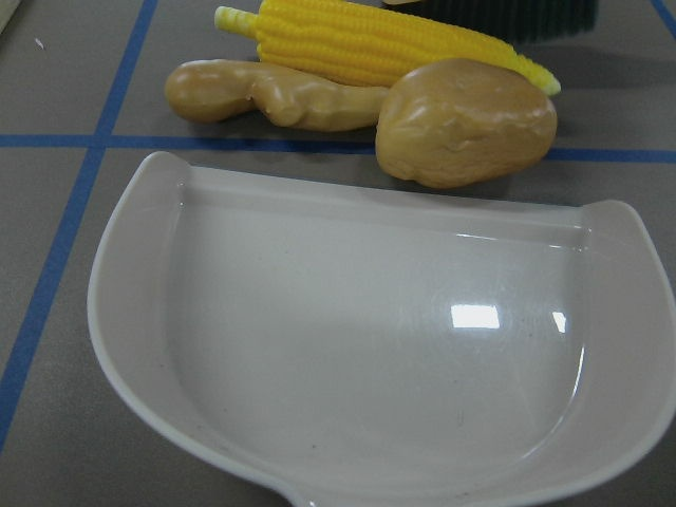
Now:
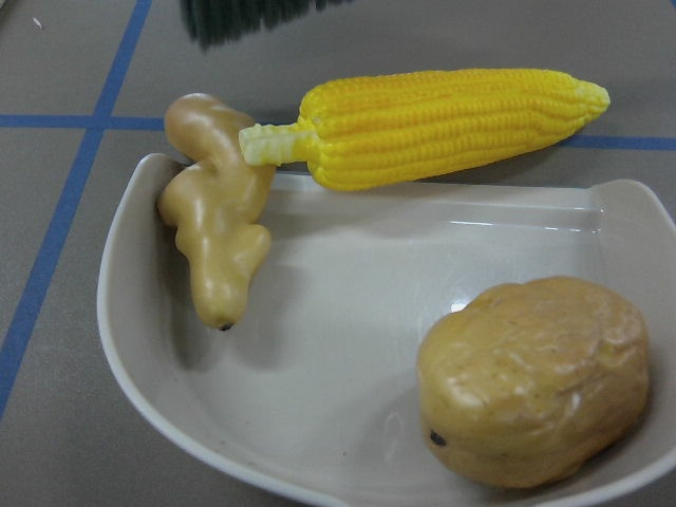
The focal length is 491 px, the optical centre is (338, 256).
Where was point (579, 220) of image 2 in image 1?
[565, 237]
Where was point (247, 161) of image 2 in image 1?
moved
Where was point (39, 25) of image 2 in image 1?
[41, 46]
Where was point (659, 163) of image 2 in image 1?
[644, 178]
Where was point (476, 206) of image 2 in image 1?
[467, 222]
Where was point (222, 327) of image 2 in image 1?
moved
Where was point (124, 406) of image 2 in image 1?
[125, 420]
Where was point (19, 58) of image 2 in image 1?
[21, 78]
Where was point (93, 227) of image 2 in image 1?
[95, 245]
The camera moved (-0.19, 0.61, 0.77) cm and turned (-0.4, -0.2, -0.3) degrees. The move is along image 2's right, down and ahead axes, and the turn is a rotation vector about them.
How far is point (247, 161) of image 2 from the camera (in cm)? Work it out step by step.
Match in image 1: it moved, so can't triangulate
Depth by eye ≈ 21.2 cm
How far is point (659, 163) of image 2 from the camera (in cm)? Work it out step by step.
Match in image 1: (644, 178)
Lens distortion: small
Corrected for the turn = (644, 178) rotated by (0.4, 0.2, 0.3) degrees = (647, 176)
Disparity in y = 176 − 163 = 13 px
Pixels from centre = 176 − 256 = -80 px
Depth = (focal length × move down − pixels from centre × move ahead) / disparity = (491 × 0.61 − (-80) × 0.77) / 13 = (299.51 − (-61.6)) / 13 = 361.11 / 13 = 27.8 cm
